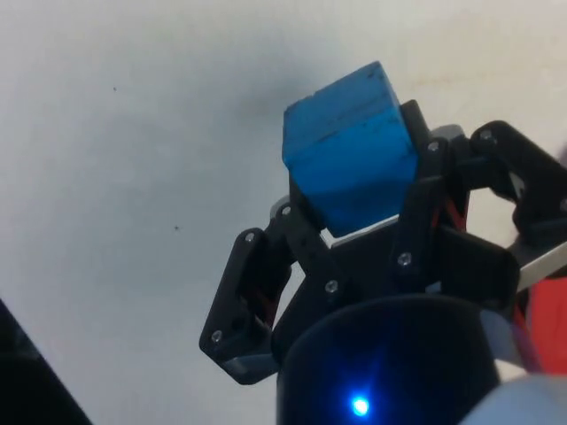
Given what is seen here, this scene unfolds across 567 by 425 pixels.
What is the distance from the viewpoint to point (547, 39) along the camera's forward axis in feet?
1.061

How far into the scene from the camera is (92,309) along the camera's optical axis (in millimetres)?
461

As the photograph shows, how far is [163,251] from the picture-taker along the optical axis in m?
0.421

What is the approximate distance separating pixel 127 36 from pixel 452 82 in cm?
20.0

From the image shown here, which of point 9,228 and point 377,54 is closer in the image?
point 377,54

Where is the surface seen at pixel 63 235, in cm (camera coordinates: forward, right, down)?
(41.1, -16.8, 1.0)

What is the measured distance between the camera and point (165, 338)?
485 mm

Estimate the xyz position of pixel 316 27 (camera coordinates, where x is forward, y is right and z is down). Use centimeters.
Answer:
(31.8, 1.8, -11.4)

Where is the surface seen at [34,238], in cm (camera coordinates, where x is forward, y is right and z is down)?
(41.3, -19.1, 1.3)

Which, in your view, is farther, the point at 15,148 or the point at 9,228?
the point at 9,228

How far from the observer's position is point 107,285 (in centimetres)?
44.4

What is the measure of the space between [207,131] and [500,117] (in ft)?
0.631

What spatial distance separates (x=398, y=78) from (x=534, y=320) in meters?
0.232

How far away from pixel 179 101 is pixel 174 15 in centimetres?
5.3

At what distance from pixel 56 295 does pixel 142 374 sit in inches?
4.72

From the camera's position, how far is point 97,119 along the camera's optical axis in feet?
1.156

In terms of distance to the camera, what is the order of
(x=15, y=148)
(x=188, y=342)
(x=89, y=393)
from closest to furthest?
1. (x=15, y=148)
2. (x=188, y=342)
3. (x=89, y=393)

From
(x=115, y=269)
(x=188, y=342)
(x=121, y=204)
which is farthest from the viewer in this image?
(x=188, y=342)

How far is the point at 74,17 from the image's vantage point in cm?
31.3

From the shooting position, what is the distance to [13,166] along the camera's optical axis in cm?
37.3

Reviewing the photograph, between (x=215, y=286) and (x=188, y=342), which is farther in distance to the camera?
(x=188, y=342)

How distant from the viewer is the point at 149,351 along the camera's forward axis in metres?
0.496

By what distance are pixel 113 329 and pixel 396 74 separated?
32.1 centimetres
